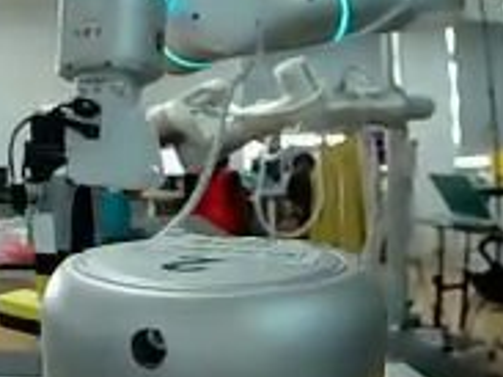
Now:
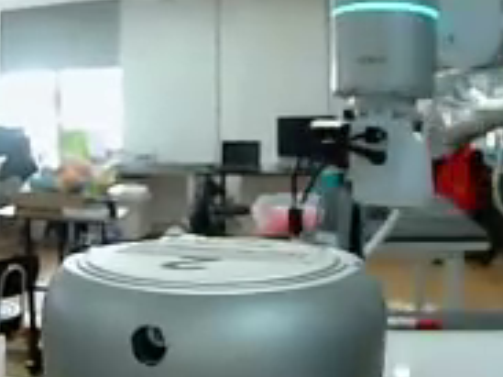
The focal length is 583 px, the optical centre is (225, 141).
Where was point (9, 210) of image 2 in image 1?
out of view
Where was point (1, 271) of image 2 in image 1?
out of view
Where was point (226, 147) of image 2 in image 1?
out of view
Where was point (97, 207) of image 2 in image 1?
out of view
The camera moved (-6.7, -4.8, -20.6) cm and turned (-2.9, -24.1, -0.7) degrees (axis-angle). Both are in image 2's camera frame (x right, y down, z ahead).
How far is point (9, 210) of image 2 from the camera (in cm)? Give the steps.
Same point in image 1: out of view, so can't triangulate
Estimated depth ≈ 232.0 cm
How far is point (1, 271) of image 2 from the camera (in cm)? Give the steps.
Same point in image 1: out of view, so can't triangulate
Estimated depth ≈ 173.1 cm
